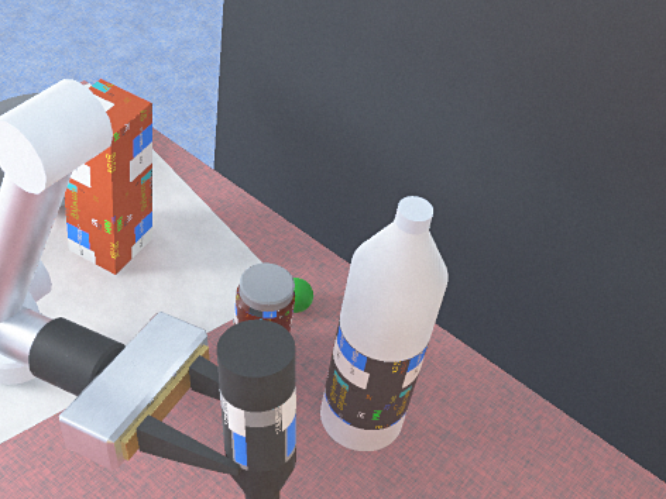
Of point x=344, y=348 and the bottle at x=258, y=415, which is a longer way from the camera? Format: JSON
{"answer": "point x=344, y=348"}
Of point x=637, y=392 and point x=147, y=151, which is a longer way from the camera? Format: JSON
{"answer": "point x=637, y=392"}
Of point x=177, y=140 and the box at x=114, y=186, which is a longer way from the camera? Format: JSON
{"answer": "point x=177, y=140"}
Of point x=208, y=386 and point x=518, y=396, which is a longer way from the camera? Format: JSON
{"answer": "point x=518, y=396"}
